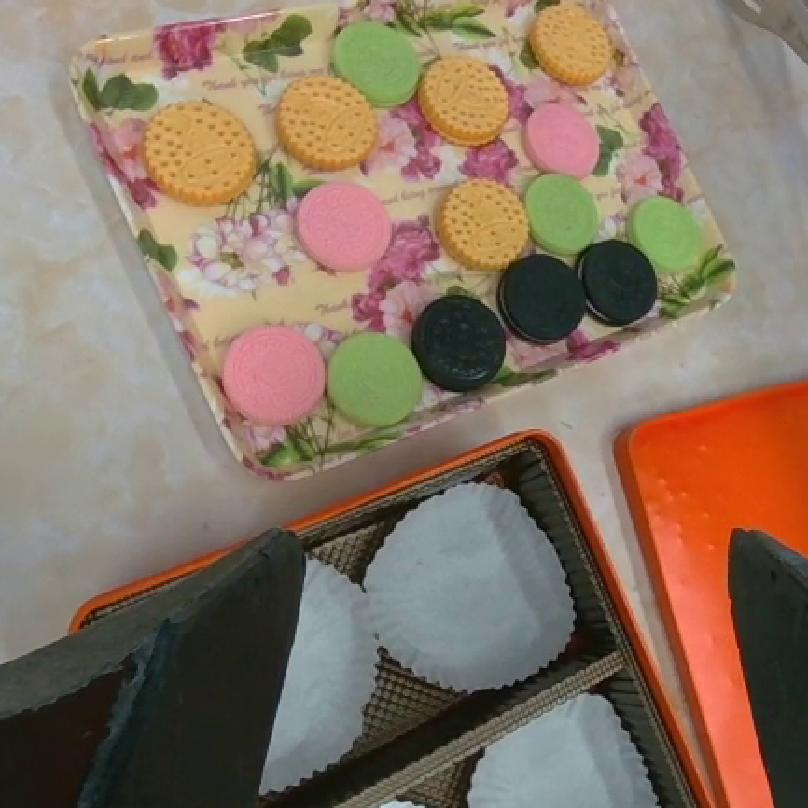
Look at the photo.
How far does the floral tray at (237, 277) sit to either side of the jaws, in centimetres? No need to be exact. Taken left-right from the claw, the floral tray at (237, 277) is located 12 centimetres to the left.
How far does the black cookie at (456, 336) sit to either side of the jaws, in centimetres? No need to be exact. Taken left-right from the claw, the black cookie at (456, 336) is located 3 centimetres to the left.
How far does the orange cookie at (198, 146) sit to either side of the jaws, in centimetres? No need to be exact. Taken left-right from the claw, the orange cookie at (198, 146) is located 14 centimetres to the left.
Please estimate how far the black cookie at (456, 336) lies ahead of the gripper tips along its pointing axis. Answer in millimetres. The fingertips would come level with the black cookie at (456, 336) after a forward move of 206 millimetres.
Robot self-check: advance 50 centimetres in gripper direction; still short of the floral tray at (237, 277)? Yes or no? No.
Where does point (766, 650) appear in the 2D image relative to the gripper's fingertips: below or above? Point (766, 650) appears below the gripper's fingertips in the 2D image.
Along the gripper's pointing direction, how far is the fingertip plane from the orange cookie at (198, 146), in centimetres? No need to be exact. The orange cookie at (198, 146) lies ahead of the gripper tips, along the gripper axis, by 25 centimetres.
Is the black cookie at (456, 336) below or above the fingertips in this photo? In the photo, the black cookie at (456, 336) is above the fingertips.
